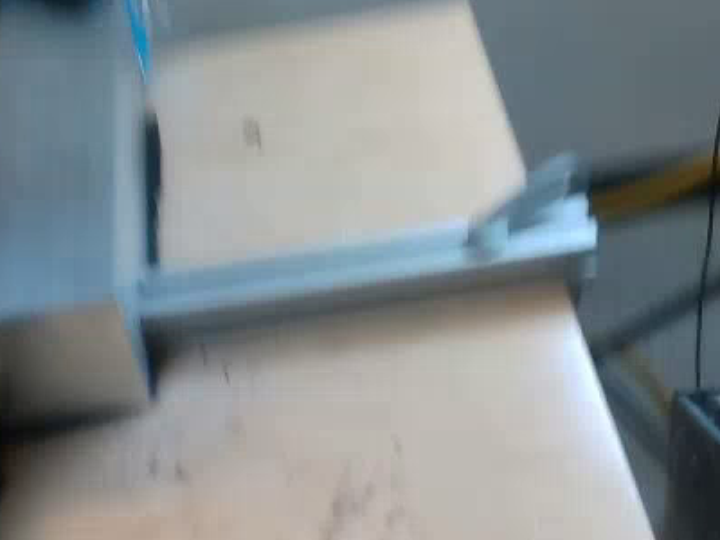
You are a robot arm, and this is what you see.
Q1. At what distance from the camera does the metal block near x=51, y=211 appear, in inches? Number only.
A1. 21.5

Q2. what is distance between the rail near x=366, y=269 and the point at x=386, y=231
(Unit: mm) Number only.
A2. 63

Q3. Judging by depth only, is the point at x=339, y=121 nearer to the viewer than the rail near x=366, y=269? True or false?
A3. false

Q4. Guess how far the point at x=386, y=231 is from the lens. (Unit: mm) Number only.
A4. 636

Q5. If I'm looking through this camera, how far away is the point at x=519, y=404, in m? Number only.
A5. 0.546

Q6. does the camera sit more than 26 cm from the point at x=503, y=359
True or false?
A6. true

